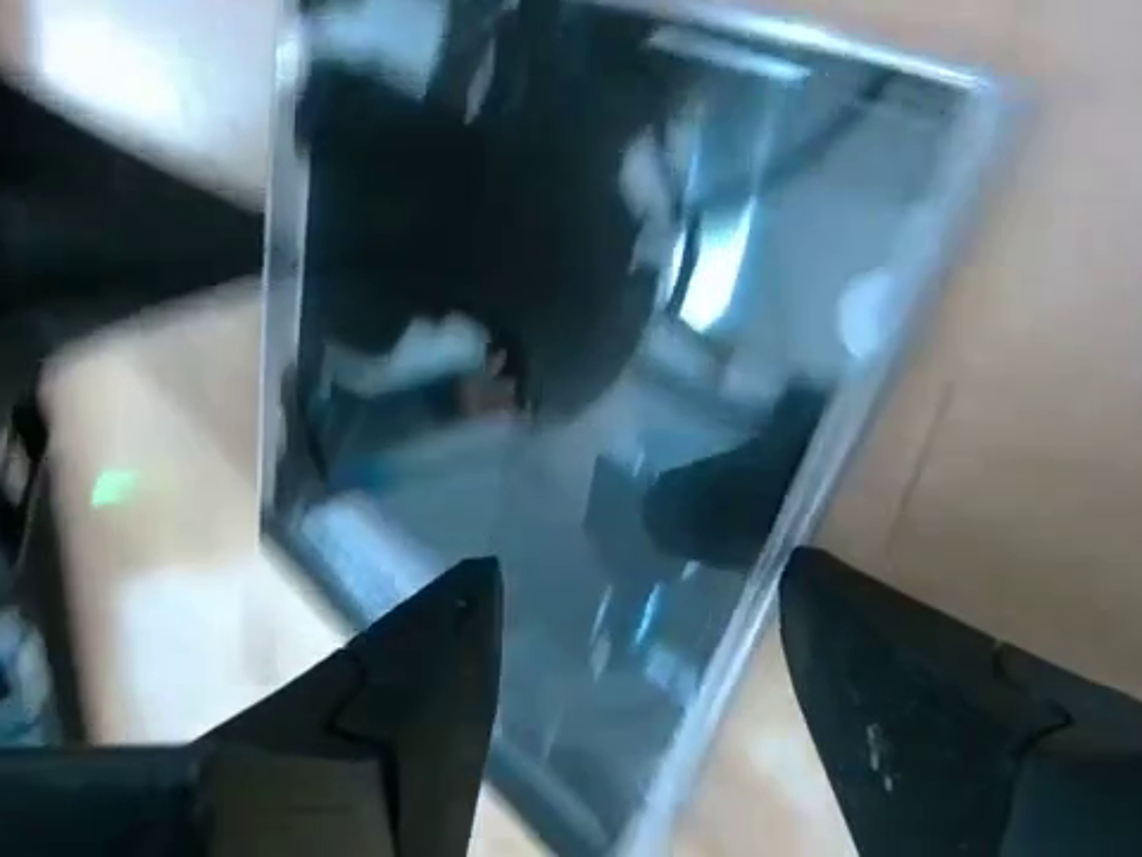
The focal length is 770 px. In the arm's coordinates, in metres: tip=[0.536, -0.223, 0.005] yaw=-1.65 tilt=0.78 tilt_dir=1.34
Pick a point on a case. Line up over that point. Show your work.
Case: at (684, 760)
Going straight down, the gripper lands at: (636, 571)
Gap right in the picture ≈ 0.008 m
Gap up in the picture ≈ -0.027 m
Picture right, in the arm's axes = (cos(yaw), sin(yaw)) = (cos(-1.65), sin(-1.65)) = (-0.079, -0.997)
Picture up, in the arm's axes = (-sin(yaw), cos(yaw)) = (0.997, -0.079)
Move = gap right × picture right + gap up × picture up = 0.008 × (-0.079, -0.997) + (-0.027) × (0.997, -0.079) = (-0.028, -0.006) m
Target = tip + move = (0.536, -0.223) + (-0.028, -0.006) = (0.508, -0.229) m
Distance to move = √((-0.028)² + (-0.006)²) = 0.029 m
Lined up before the move (within 0.02 m)? 0.029 ≥ 0.02, so no
